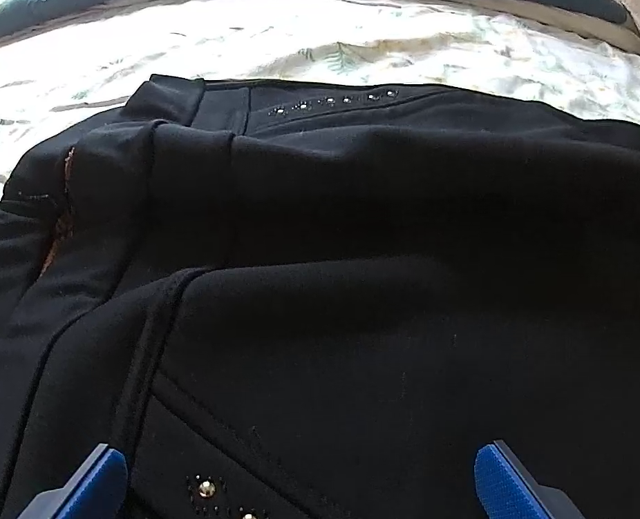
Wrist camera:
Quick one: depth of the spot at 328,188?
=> 6.6 inches
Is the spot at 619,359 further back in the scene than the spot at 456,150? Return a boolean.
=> false
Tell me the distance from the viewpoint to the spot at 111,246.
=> 6.5 inches
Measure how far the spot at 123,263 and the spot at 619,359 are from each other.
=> 7.9 inches
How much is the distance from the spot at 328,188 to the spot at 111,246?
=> 3.7 inches
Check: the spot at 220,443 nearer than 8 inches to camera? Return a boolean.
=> true
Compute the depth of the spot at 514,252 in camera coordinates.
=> 6.4 inches
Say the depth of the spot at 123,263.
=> 6.3 inches
